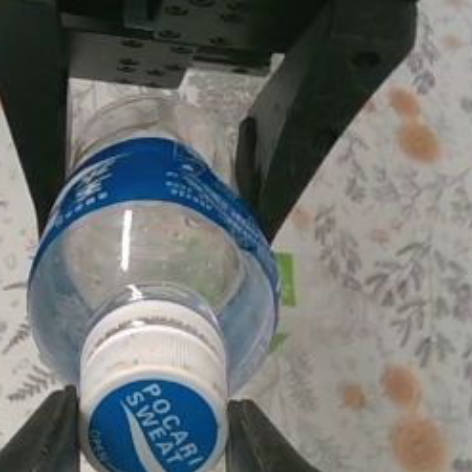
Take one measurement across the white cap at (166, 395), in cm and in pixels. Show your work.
True span ≈ 2.7 cm
Edge pixels: (81, 395), (226, 395)
Span in the image = 226 − 81 = 145 px
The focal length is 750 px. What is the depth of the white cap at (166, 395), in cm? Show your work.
Depth = focal length × true span ÷ span in the image = 750 × 2.7 ÷ 145 = 14.0 cm
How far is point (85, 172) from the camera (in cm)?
19.6
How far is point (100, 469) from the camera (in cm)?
10.6
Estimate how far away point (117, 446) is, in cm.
14.2
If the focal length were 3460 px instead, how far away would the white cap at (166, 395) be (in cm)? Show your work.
Depth = focal length × true span ÷ span in the image = 3460 × 2.7 ÷ 145 = 64.4 cm
